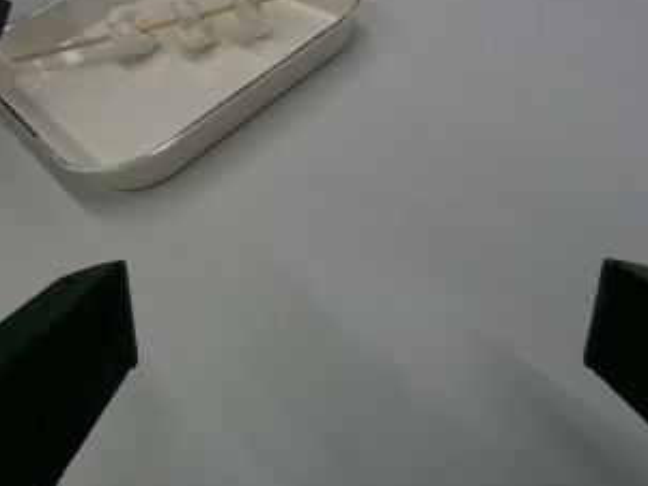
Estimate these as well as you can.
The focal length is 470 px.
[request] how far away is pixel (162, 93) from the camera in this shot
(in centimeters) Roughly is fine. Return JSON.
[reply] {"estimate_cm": 21}
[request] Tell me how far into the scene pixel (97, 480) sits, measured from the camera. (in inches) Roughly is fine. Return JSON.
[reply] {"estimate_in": 5}
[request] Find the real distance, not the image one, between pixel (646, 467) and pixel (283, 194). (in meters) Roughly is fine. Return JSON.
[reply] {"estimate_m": 0.13}
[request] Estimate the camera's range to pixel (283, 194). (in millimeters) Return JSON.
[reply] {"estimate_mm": 167}
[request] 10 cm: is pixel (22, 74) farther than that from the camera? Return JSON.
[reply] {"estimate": true}
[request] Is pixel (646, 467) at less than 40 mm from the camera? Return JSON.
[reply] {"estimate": false}
